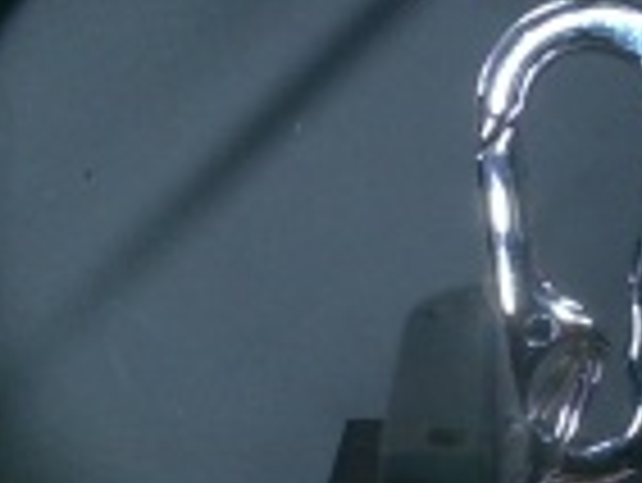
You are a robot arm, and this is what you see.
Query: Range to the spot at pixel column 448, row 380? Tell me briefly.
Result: Close to 3.4 inches.
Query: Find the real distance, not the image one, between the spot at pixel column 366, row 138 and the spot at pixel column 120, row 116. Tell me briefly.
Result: Roughly 1.7 inches.
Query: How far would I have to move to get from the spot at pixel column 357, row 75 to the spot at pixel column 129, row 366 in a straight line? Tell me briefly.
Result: Roughly 2.6 inches.
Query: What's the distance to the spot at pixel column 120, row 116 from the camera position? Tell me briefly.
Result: The depth is 7.2 inches.
